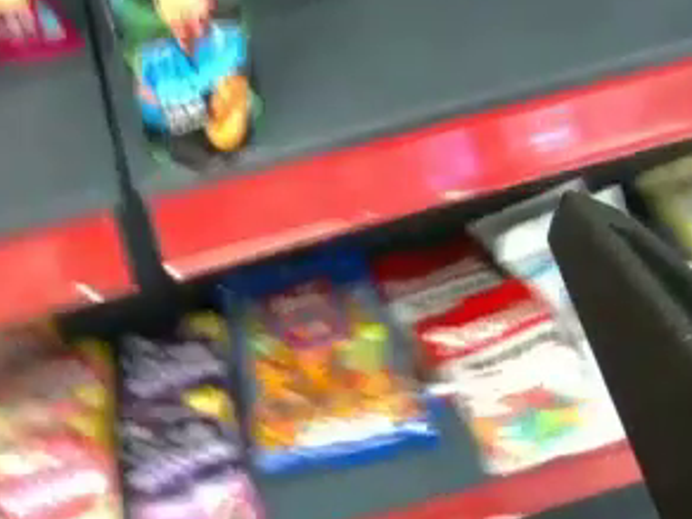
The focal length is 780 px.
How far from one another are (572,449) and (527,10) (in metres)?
0.421

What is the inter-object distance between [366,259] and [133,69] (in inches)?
21.79

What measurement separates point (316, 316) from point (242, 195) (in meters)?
0.432

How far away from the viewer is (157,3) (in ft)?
1.030

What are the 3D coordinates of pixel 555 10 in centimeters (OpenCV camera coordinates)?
(11.4, -13.8, 45.5)

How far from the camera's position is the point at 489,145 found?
1.306ft

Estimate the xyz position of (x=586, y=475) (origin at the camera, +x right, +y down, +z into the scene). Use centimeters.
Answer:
(20.8, 19.1, 73.9)

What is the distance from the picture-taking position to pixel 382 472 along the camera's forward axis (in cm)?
71.0

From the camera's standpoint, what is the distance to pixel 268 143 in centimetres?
37.9

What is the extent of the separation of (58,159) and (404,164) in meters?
0.178

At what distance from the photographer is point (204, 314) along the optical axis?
0.807 m

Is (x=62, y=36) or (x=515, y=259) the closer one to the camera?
(x=62, y=36)

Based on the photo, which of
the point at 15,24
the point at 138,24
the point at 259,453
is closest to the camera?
the point at 138,24

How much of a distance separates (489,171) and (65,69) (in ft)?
0.844

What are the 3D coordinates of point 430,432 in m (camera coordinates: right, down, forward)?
(0.072, 0.154, 0.716)

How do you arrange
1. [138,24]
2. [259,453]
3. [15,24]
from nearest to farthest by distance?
[138,24]
[15,24]
[259,453]

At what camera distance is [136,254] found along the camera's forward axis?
1.208 ft

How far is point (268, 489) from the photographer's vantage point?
69.4 centimetres

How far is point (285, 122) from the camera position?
394mm

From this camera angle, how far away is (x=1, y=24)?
17.77 inches

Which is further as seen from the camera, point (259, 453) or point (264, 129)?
point (259, 453)

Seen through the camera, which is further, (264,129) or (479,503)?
(479,503)

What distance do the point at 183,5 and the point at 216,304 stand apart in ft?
1.766
